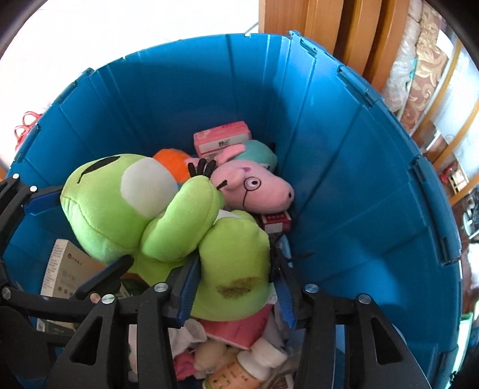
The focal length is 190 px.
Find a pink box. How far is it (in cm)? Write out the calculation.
Pixel: (210, 142)
Edges: (195, 148), (250, 132)
Size in pixels = sqrt((250 - 195)^2 + (148 - 132)^2) = 57 px
Physical size ≈ 11.4 cm
Distance from the camera = focal length * physical size / size in pixels = 190 * 11.4 / 57 = 38.0 cm
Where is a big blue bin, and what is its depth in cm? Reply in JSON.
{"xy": [371, 211], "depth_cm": 11.0}
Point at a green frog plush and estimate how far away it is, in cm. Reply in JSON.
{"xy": [123, 204], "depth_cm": 10.1}
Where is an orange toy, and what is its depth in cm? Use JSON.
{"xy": [172, 158], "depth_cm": 33.8}
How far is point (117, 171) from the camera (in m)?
0.106
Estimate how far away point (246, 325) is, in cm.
16.9
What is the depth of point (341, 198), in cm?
15.0
